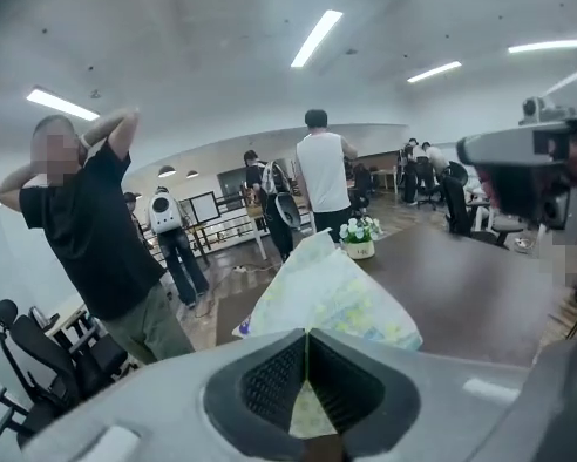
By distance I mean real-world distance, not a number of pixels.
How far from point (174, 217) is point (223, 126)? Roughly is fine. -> 2.50 m
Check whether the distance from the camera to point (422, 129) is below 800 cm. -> yep
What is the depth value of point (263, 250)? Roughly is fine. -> 2.82 m
